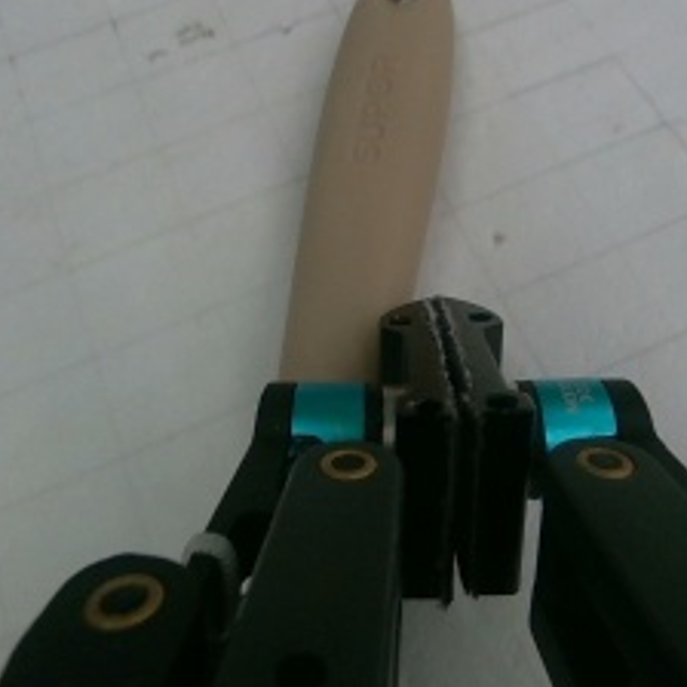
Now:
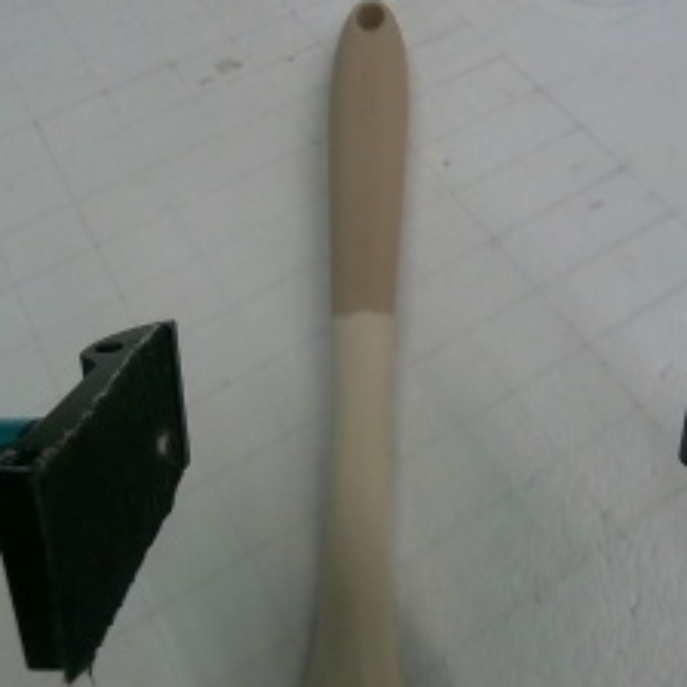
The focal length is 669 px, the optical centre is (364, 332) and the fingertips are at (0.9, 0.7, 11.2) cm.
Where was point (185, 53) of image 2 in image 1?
[136, 7]
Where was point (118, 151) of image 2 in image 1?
[11, 158]
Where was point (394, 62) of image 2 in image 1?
[433, 54]
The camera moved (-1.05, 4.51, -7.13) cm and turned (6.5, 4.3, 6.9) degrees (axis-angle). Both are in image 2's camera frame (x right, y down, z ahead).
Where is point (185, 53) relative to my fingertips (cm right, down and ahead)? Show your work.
Match in image 1: (136, 7)
Lens distortion: small
Without the rotation = (136, 7) rotated by (-6.5, -4.3, -6.9) degrees = (57, 120)
Shift in x = 57 - 185 = -128 px
Pixels from centre = 57 - 364 = -307 px
Depth = (focal length * move right - pixels from centre * move ahead) / shift = (669 * (-1.05) - (-307) * (-7.13)) / (-128) = (-702.45 - 2188.91) / (-128) = -2891.36 / (-128) = 22.6 cm
Right of the camera = (x - centre x) * depth / focal length = (185 - 364) * 22.6 / 669 = -6.0 cm
Down from the camera = (y - centre y) * depth / focal length = (53 - 332) * 22.6 / 669 = -9.4 cm
From the fingertips = (right, down, depth) - fingertips = (-6.0, -9.4, 22.6) - (0.9, 0.7, 11.2) = (-6.9, -10.1, 11.4) cm
Between the fingers? no
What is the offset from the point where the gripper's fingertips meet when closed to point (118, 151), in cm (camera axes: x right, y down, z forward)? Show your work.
Match in image 1: (11, 158)
Lens distortion: small
Without the rotation = (11, 158) rotated by (-6.5, -4.3, -6.9) degrees = (-63, 278)
Shift in x = -63 - 118 = -181 px
Pixels from centre = -63 - 364 = -427 px
Depth = (focal length * move right - pixels from centre * move ahead) / shift = (669 * (-1.05) - (-427) * (-7.13)) / (-181) = (-702.45 - 3044.51) / (-181) = -3746.96 / (-181) = 20.7 cm
Right of the camera = (x - centre x) * depth / focal length = (118 - 364) * 20.7 / 669 = -7.6 cm
Down from the camera = (y - centre y) * depth / focal length = (151 - 332) * 20.7 / 669 = -5.6 cm
From the fingertips = (right, down, depth) - fingertips = (-7.6, -5.6, 20.7) - (0.9, 0.7, 11.2) = (-8.5, -6.3, 9.5) cm
Between the fingers? no
